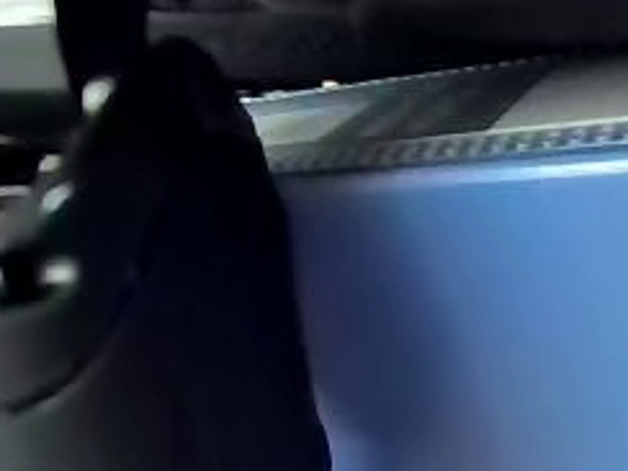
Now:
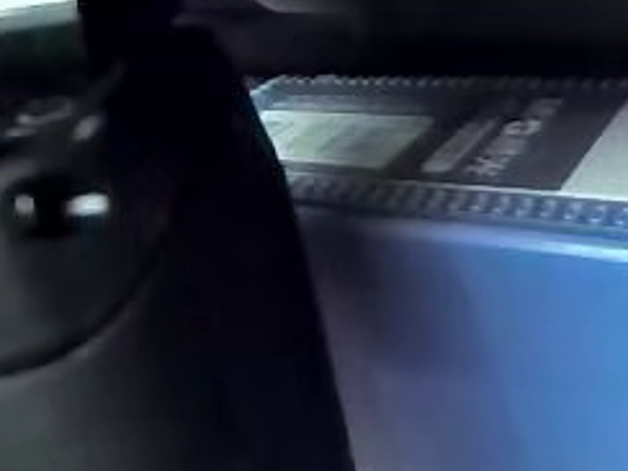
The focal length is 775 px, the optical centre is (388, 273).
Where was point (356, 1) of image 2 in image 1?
on the gripper
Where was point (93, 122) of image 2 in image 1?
on the gripper
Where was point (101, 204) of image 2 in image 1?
moved
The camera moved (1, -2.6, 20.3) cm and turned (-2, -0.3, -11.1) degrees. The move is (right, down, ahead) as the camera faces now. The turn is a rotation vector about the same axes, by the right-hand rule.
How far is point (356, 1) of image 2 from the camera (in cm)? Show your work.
In image 1: it moves with the camera, so can't triangulate
Estimated depth ≈ 6.3 cm
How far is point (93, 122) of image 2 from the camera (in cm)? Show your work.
In image 1: it moves with the camera, so can't triangulate
Estimated depth ≈ 5.0 cm
